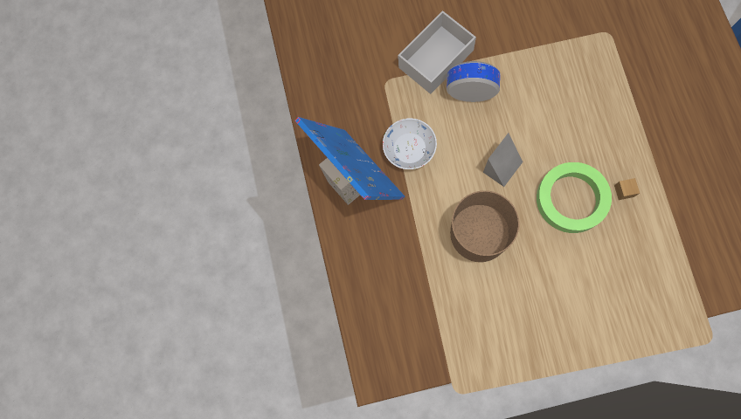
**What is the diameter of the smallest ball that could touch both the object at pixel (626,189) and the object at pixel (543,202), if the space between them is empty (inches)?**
Roughly 0.6 in.

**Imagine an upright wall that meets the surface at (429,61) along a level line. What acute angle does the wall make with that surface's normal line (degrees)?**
Roughly 0 degrees.

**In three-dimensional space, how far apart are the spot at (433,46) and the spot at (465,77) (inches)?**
Roughly 5.2 in.

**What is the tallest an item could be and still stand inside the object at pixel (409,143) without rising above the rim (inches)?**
Roughly 0.9 in.

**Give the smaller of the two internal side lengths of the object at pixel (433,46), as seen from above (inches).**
Roughly 2.7 in.

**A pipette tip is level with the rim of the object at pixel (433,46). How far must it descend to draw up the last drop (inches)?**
Roughly 1.7 in.

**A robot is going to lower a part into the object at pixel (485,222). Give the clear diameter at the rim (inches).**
Roughly 3.7 in.

